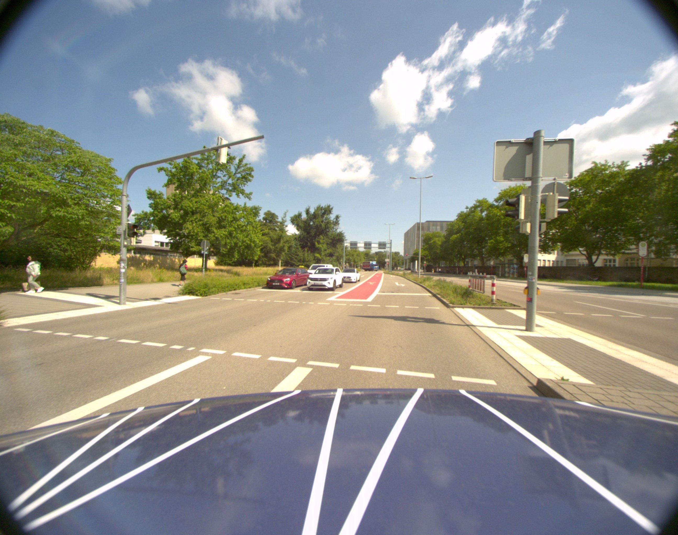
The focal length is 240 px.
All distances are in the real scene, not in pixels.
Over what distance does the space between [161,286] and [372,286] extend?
15.1 m

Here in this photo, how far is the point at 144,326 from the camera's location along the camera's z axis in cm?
676

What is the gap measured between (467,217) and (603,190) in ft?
93.6

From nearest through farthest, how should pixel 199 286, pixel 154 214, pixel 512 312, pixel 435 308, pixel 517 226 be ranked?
pixel 517 226, pixel 512 312, pixel 435 308, pixel 199 286, pixel 154 214

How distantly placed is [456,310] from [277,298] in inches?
329

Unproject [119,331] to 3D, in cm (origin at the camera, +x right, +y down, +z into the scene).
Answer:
(-575, 160, 621)

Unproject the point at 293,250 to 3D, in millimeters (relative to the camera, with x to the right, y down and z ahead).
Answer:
(-11259, -4586, 56916)

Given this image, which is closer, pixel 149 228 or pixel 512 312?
pixel 512 312

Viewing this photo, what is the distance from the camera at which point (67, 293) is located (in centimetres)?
1142

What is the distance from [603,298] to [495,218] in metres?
37.3

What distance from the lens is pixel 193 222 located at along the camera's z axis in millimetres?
24060

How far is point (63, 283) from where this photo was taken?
12813 millimetres

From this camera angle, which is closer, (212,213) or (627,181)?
(212,213)

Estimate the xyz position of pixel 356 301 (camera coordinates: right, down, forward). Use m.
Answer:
(0.80, 1.54, 11.63)

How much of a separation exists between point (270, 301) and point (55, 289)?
10.9m

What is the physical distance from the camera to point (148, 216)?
81.7 feet

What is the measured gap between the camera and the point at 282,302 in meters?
11.1

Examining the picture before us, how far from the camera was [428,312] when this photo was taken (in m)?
8.87

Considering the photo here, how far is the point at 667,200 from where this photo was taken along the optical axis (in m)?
24.2

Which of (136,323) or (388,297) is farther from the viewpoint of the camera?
(388,297)

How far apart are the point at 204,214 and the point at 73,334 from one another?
1996cm

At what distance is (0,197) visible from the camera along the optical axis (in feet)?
28.2

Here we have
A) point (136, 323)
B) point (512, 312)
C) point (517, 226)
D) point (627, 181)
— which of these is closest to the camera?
point (517, 226)
